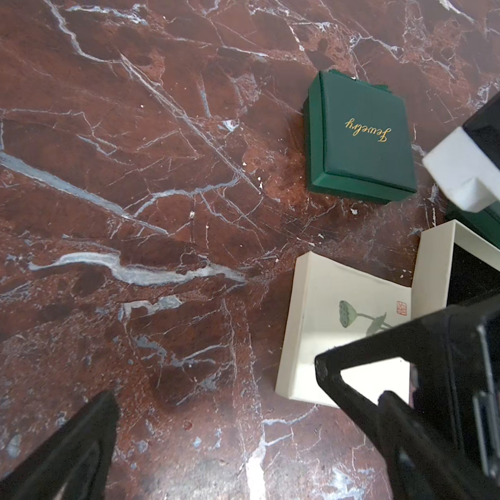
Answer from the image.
> Sliding the cream lotus-printed cardboard box @ (347, 304) straight sideways out of the frame, which way is the shorter trip, left or right?
right
> Would turning the camera left reduce the error in centring the small green jewelry box @ (358, 146)?
no
> Suppose the picture is shown in a mirror. Does the small green jewelry box @ (358, 146) then appear on the left?
yes
